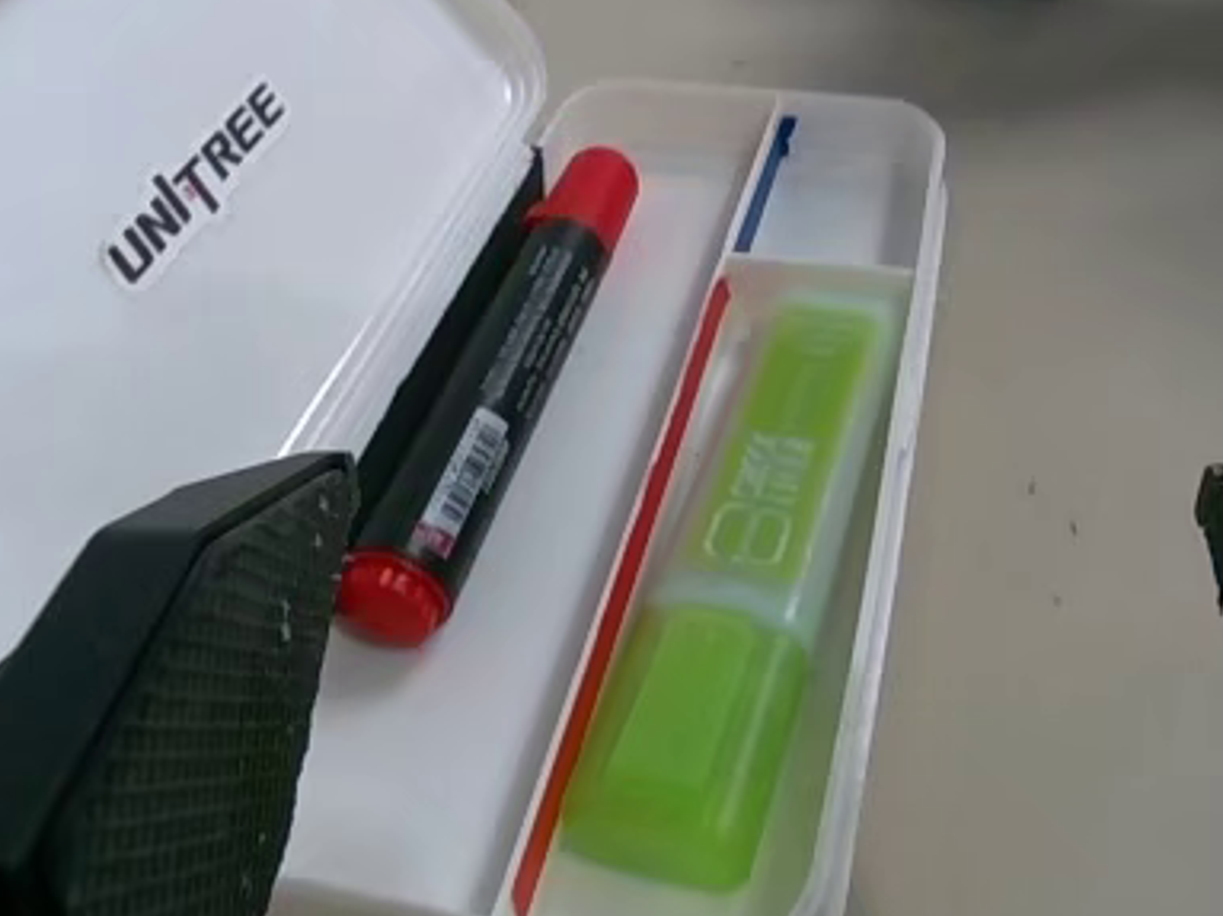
distance camera the lid at pixel (113, 225)
Answer in inches. Reply in plain English. Answer: I'd estimate 7.6 inches.
Check whether the width of the red marker at pixel (419, 544) is under 1.1 inches. (Y/N) Answer: Y
How far should the jaws open to grab the green highlighter at pixel (675, 783), in inches? Reply in plain English. Answer: It's about 1.0 inches across.
What is the depth value of the green highlighter at pixel (675, 783), in inches? Reply in plain English. Answer: The camera is 6.6 inches from the green highlighter at pixel (675, 783).
